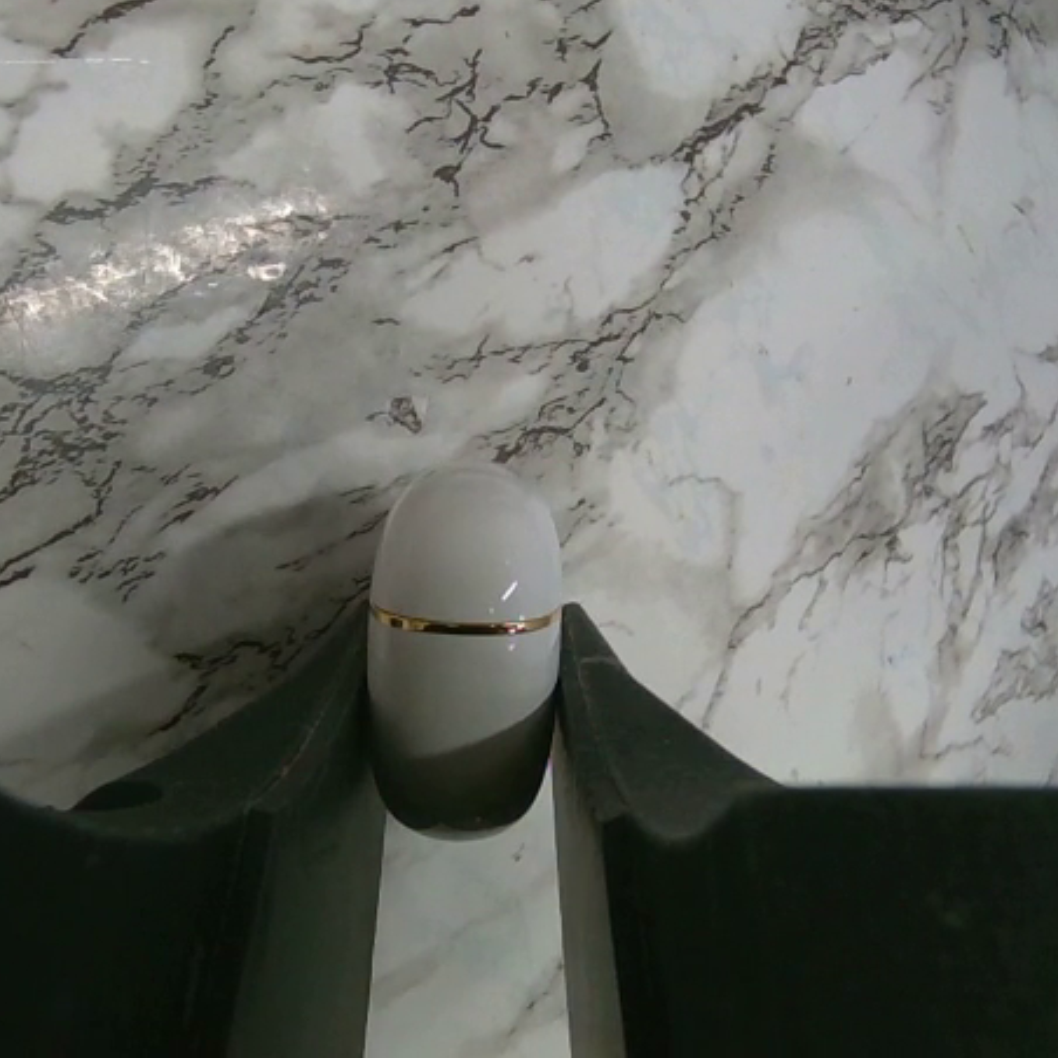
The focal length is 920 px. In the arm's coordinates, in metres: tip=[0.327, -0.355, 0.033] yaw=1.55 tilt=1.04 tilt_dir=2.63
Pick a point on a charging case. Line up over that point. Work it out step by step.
Charging case: at (464, 602)
Going straight down, the gripper lands at: (420, 613)
Gap right in the image ≈ -0.020 m, ignoring height (the point only appears right of the landing spot because of the viewpoint)
Gap up in the image ≈ 0.008 m
Image right, in the arm's axes = (cos(yaw), sin(yaw)) = (cos(1.55), sin(1.55)) = (0.021, 1.000)
Image up, in the arm's axes = (-sin(yaw), cos(yaw)) = (-1.000, 0.021)
Move = gap right × image right + gap up × image up = -0.020 × (0.021, 1.000) + 0.008 × (-1.000, 0.021) = (-0.008, -0.020) m
Target = tip + move = (0.327, -0.355) + (-0.008, -0.020) = (0.319, -0.375) m
Distance to move = √((-0.008)² + (-0.020)²) = 0.022 m
Lined up to begin with (within 0.02 m)? 0.022 ≥ 0.02, so no
